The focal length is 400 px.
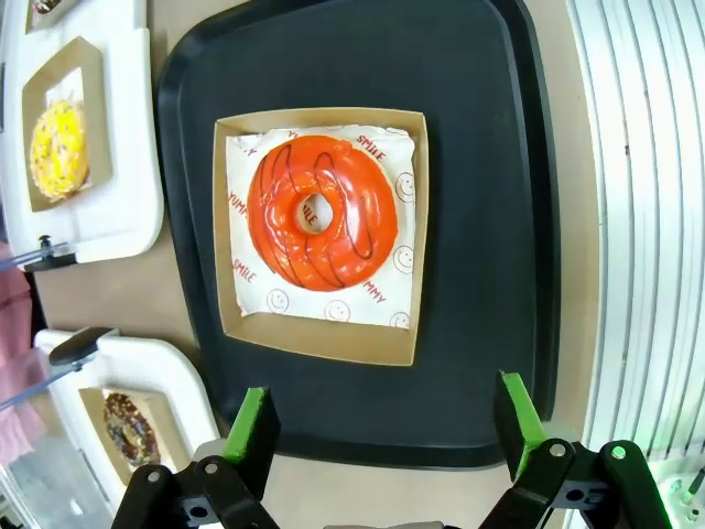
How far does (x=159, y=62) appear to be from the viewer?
274 mm

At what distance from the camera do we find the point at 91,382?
382 mm

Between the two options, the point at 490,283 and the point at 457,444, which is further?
the point at 457,444

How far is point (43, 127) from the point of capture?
0.28 m

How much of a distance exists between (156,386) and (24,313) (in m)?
0.35

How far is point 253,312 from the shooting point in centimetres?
28.0

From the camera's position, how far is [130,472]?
403mm

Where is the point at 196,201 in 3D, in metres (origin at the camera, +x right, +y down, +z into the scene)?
(-0.120, -0.054, 0.290)

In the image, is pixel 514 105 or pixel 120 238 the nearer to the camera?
pixel 514 105

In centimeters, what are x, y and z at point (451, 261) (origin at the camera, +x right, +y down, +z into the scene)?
(6.1, -0.6, 24.4)

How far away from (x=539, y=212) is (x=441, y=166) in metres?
0.07

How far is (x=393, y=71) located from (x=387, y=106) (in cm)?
2.3

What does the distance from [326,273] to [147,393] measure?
24.5 cm

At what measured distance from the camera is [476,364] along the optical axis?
255 millimetres

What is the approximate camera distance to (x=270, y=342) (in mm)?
267

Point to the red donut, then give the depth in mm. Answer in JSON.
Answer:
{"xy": [323, 213], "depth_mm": 236}

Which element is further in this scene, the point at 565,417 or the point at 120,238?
the point at 120,238

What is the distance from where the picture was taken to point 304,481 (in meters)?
0.33
